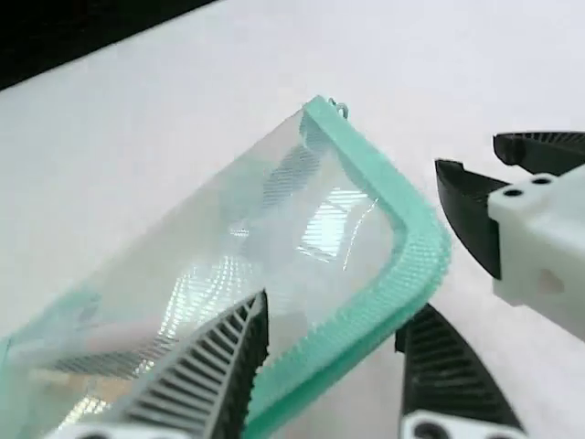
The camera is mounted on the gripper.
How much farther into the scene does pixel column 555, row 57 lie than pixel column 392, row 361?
In this image, pixel column 555, row 57 is behind pixel column 392, row 361 by roughly 10.2 centimeters.
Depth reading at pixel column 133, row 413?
The estimated depth of pixel column 133, row 413 from the camera is 6.2 centimeters.
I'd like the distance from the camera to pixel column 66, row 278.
The picture puts pixel column 66, row 278 at a depth of 26.9 centimeters.
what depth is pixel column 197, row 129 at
Pixel column 197, row 129 has a depth from the camera of 31.4 centimeters.
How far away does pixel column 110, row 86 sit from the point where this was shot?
In this image, the depth of pixel column 110, row 86 is roughly 34.5 centimeters.
